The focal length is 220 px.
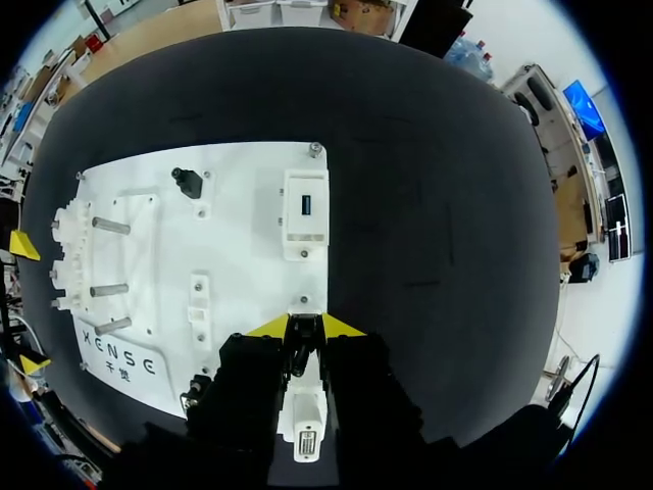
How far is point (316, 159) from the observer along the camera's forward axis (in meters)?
0.157

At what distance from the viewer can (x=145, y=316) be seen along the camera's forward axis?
0.127m

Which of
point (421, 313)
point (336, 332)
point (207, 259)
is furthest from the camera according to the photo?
point (421, 313)

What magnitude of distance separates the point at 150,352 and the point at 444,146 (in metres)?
0.340

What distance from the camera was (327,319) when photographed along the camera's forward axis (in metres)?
0.097

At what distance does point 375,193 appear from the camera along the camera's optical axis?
168mm

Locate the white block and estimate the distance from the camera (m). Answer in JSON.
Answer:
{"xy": [307, 413], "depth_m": 0.093}

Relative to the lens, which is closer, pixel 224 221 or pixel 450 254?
pixel 224 221

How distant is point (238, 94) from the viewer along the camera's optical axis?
166mm

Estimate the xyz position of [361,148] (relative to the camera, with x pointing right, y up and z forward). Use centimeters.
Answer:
(4.0, 7.7, 17.0)

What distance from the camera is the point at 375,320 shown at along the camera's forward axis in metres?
0.157

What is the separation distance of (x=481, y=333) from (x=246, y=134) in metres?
0.307

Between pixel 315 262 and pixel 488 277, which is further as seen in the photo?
pixel 488 277

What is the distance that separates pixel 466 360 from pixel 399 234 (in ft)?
0.546

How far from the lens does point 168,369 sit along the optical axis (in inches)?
5.01

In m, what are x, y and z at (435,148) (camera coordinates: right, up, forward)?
(0.119, 0.090, 0.177)

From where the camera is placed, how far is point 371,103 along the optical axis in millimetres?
175

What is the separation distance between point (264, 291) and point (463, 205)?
19.7 cm

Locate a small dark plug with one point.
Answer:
[298, 350]
